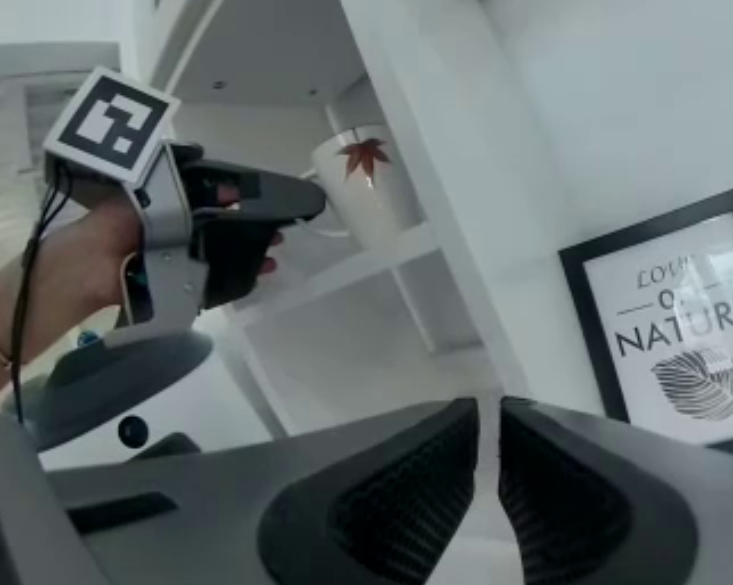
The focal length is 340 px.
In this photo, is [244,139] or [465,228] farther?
[244,139]

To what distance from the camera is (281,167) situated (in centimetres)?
42.1

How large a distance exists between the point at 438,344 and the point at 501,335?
345 millimetres

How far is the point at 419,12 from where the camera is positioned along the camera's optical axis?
180 millimetres

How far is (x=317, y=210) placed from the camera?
0.275 m

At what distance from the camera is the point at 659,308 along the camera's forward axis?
7.60 inches

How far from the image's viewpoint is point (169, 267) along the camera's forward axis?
0.205 meters

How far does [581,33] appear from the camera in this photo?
0.235m

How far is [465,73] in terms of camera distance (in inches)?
8.13

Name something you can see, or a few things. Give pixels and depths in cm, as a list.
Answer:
- cup [360, 176]: 26.2 cm

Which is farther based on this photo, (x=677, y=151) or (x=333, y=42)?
(x=333, y=42)

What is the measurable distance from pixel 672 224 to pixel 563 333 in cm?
11.5

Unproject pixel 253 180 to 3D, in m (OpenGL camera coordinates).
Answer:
(-0.081, 0.074, -0.241)

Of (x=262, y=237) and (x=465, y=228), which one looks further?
(x=262, y=237)

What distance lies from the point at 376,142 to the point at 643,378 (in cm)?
28.4

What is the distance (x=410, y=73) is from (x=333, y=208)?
5.90 inches

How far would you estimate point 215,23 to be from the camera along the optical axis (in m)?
0.246

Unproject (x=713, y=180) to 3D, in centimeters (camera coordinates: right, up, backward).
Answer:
(32.4, 9.4, -20.4)
